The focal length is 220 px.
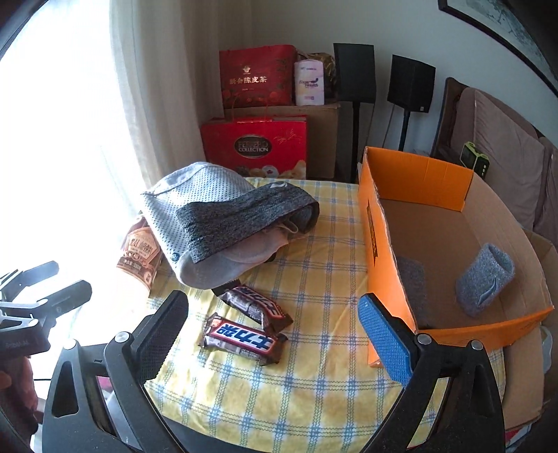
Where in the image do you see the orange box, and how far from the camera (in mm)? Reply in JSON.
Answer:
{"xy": [387, 265], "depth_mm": 156}

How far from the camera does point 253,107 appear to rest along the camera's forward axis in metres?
0.596

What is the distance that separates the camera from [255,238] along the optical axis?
21.7cm

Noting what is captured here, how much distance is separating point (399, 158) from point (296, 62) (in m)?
0.492

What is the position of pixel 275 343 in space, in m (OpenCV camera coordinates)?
(0.002, 0.104, 0.180)

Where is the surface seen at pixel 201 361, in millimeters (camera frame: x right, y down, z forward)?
(-71, 128, 174)

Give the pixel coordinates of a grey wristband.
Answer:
(484, 278)

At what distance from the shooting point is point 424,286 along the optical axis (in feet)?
0.631

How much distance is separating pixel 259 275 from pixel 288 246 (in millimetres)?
58

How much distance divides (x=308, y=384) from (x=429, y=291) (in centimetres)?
18.3

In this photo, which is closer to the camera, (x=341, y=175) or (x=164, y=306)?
(x=164, y=306)

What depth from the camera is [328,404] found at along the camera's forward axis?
0.455ft

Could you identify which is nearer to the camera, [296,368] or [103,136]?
[296,368]

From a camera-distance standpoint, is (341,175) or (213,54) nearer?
(213,54)

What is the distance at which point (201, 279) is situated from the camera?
7.05 inches

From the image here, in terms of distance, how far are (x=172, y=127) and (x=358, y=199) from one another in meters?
0.465

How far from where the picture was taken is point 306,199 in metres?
0.253

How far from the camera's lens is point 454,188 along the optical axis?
290mm

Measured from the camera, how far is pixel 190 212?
0.171 meters
